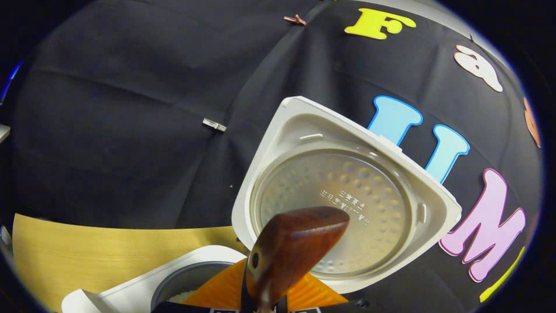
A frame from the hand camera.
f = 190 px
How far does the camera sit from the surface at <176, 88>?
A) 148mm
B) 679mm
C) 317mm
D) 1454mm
B
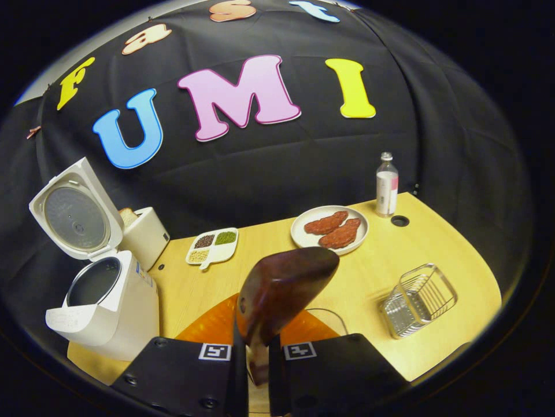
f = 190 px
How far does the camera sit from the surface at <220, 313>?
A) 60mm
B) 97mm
B
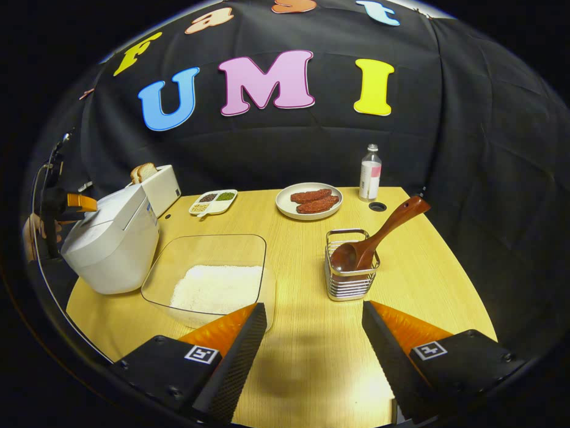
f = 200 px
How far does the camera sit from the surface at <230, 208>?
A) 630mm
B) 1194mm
A
